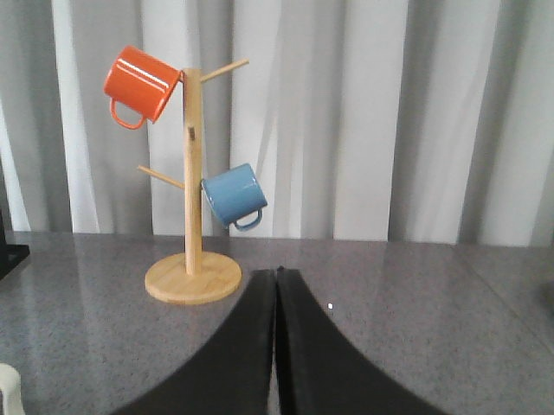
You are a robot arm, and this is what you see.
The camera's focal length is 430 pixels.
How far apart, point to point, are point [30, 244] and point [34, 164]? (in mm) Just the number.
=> 134
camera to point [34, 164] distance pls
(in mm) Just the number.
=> 721
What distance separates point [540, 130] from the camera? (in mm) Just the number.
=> 682
